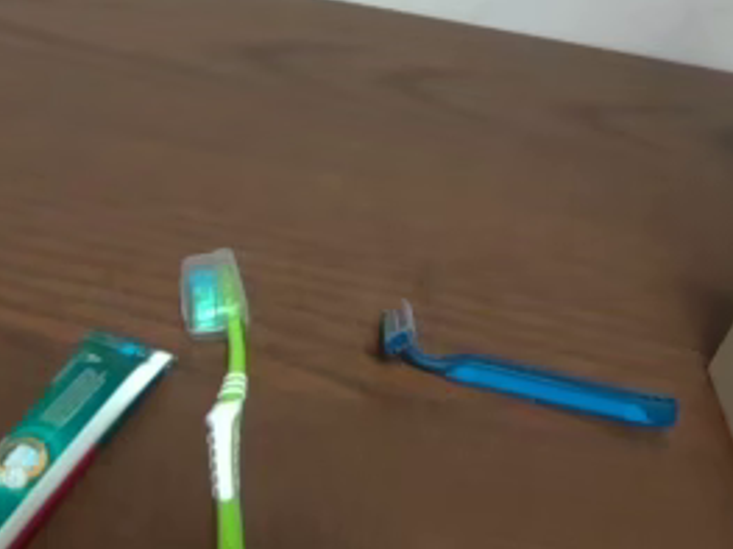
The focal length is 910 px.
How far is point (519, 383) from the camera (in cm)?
33.3
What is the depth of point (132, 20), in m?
0.538
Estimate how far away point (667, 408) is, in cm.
33.0
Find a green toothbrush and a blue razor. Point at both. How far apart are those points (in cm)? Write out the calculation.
Green toothbrush: at (215, 310), depth ≈ 33.1 cm
Blue razor: at (606, 402), depth ≈ 33.0 cm
Gap in the image plane ≈ 14.6 cm
Depth gap = 33.1 - 33.0 = 0.1 cm
Distance = sqrt(gap in the image plane^2 + depth gap^2) = sqrt(14.6^2 + 0.1^2) = 14.6 cm
